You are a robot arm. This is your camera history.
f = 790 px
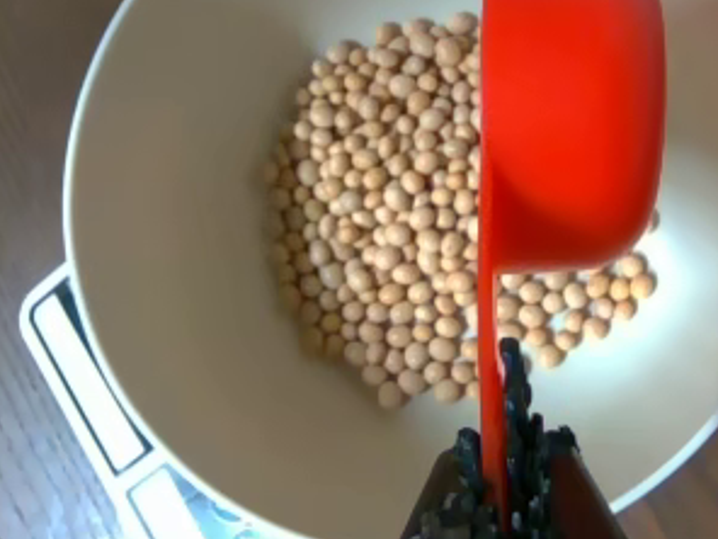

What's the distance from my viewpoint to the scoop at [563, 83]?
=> About 102 mm
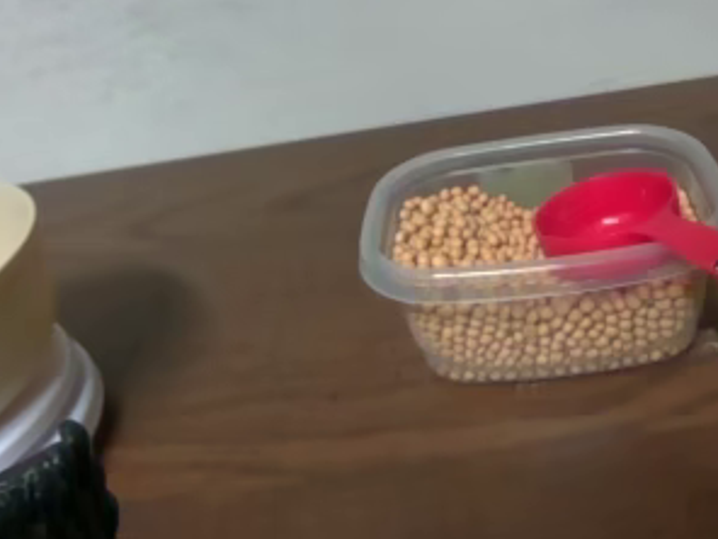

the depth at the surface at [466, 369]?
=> About 346 mm
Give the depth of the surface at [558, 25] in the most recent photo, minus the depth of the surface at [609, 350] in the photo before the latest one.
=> 359 mm
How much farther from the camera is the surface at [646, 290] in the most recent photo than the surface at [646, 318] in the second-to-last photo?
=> 94 mm
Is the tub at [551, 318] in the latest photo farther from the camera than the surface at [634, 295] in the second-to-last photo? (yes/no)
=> Yes
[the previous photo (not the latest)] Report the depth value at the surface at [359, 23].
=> About 228 mm
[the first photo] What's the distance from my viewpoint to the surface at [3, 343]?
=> About 316 mm
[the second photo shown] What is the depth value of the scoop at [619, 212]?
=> About 332 mm
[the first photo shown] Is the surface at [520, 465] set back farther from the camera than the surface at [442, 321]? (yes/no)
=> No
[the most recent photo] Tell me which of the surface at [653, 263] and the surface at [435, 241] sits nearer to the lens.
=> The surface at [653, 263]
